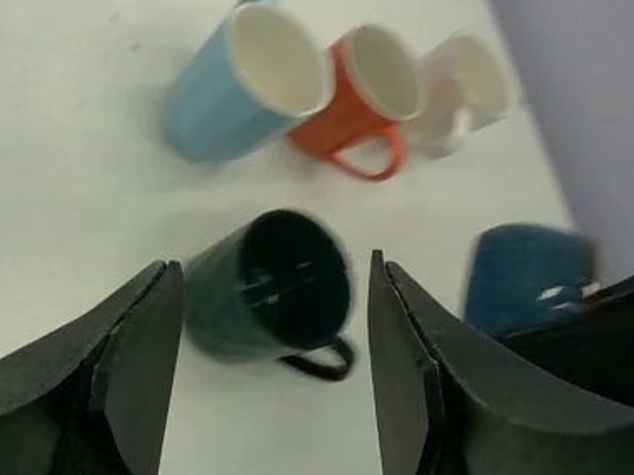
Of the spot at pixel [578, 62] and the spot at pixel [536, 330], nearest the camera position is the spot at pixel [536, 330].
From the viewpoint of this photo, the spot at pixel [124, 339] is 104 millimetres away.
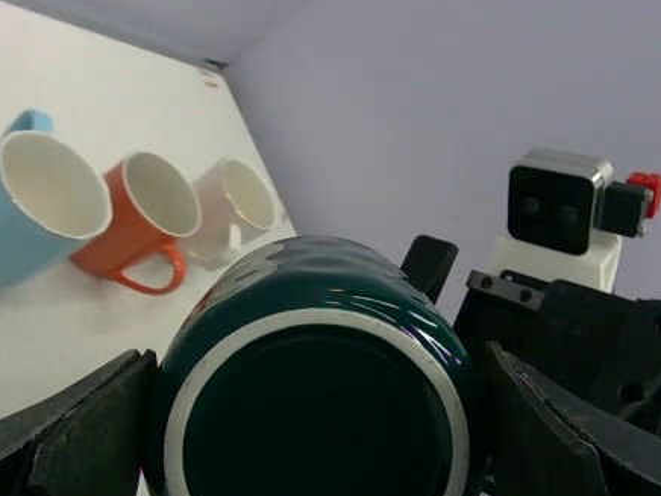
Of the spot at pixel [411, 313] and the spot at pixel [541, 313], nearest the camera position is the spot at pixel [411, 313].
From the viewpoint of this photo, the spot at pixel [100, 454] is 104 millimetres away.
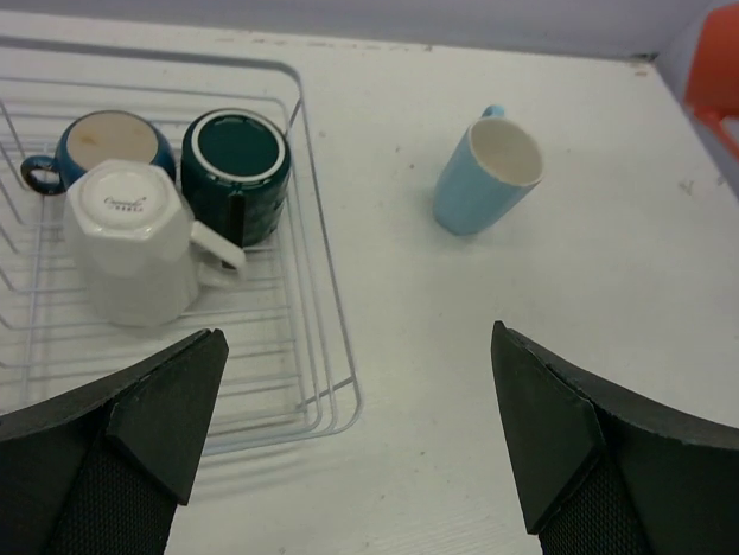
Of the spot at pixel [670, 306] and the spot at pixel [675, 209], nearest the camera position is the spot at pixel [670, 306].
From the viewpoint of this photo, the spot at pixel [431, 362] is 433 millimetres away.
